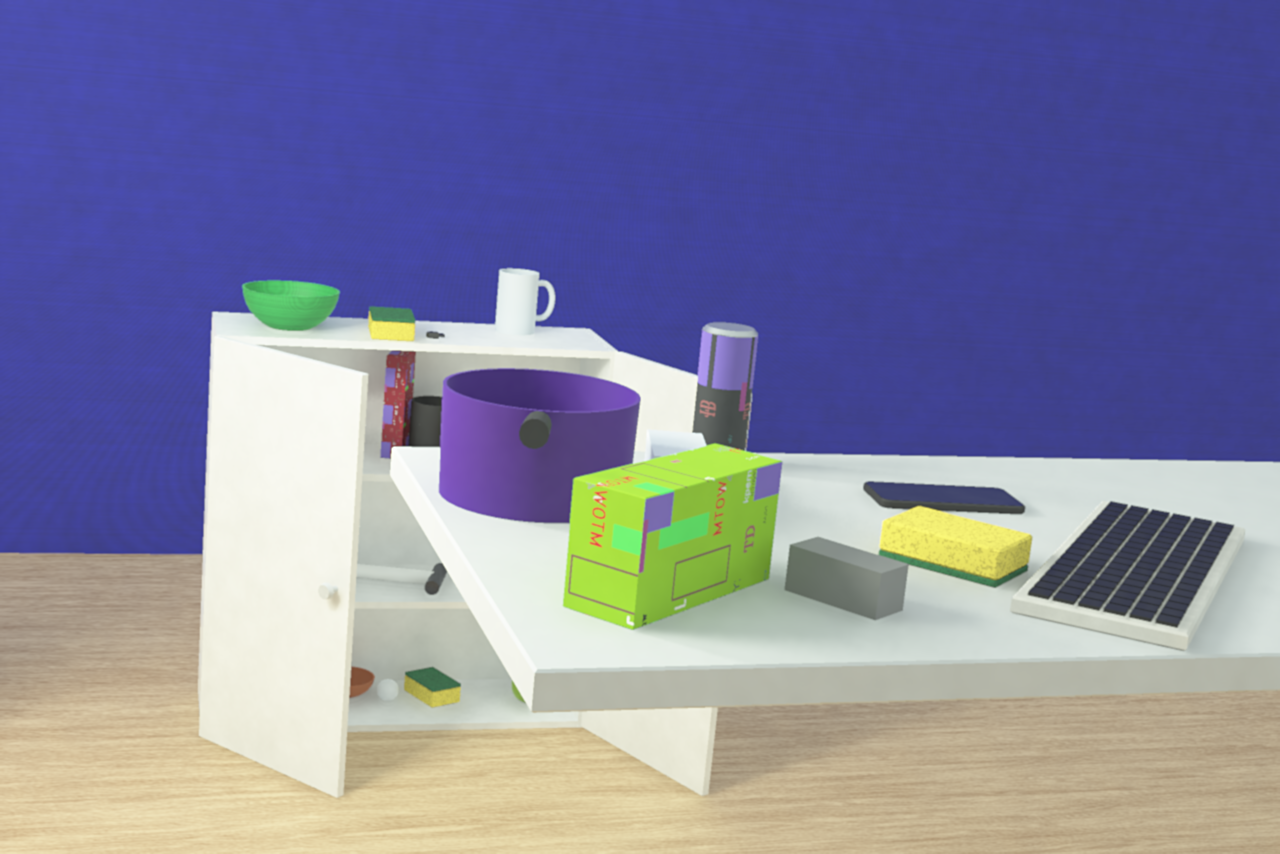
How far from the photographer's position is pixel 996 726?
11.303 feet

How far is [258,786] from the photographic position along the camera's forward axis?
288.3cm

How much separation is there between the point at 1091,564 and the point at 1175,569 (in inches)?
2.80

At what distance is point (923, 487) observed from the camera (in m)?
1.65

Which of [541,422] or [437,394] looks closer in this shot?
[541,422]

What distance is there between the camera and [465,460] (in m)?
1.45

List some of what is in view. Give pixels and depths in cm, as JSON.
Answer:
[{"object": "block", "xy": [846, 577], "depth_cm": 129.1}, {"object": "sponge", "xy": [956, 546], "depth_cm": 139.7}]

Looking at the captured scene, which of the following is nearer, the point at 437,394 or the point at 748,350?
the point at 748,350

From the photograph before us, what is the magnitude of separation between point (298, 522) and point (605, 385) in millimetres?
1384

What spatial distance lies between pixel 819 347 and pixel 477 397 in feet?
9.21

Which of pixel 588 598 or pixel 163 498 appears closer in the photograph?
pixel 588 598

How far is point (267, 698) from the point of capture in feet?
9.62

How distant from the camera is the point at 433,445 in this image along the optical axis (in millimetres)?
3145

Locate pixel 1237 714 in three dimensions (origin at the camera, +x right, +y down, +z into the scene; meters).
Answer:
(1.239, 0.596, 3.635)

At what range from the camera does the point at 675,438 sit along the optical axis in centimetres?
161.3

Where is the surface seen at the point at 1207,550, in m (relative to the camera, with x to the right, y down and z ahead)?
(0.482, 0.105, 1.489)

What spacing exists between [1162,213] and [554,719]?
2.21 m

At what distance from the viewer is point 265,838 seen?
271.0 centimetres
